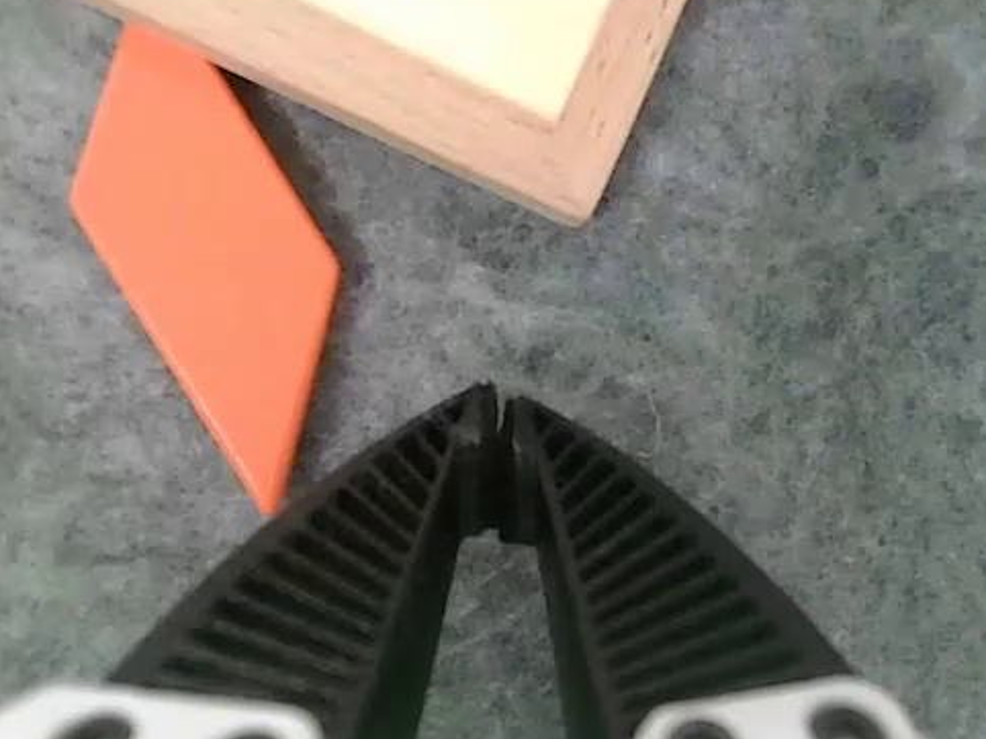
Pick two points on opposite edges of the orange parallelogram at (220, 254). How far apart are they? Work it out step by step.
Real size ≈ 2.6 cm
Edges: (134, 310), (301, 204)
Size in the image = sqrt((301 - 134)^2 + (310 - 204)^2) = 198 px
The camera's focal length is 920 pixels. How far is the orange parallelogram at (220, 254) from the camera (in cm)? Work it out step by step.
Distance from the camera = focal length * real size / size in the image = 920 * 2.6 / 198 = 12.1 cm
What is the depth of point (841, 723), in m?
0.074
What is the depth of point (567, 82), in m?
0.141
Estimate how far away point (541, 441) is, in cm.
11.5
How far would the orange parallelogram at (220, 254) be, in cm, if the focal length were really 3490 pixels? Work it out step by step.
Distance from the camera = focal length * real size / size in the image = 3490 * 2.6 / 198 = 45.8 cm
